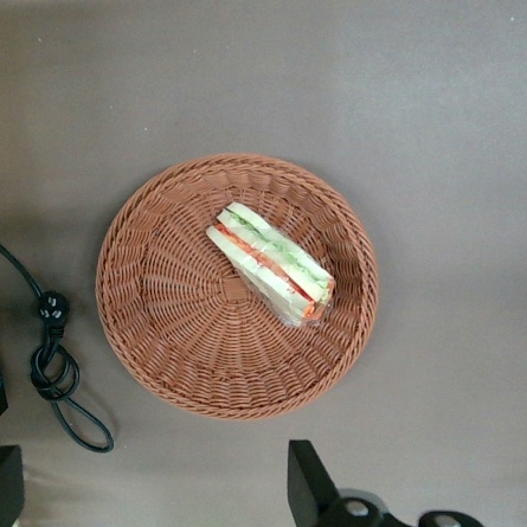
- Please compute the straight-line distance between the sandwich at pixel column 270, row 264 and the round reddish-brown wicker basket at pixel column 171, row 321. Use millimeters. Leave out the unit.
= 163
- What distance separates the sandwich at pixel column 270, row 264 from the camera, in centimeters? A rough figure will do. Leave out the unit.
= 42
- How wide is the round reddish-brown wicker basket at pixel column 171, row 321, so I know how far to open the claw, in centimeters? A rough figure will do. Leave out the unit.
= 29
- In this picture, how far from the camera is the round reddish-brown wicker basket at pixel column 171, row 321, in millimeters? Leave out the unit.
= 535
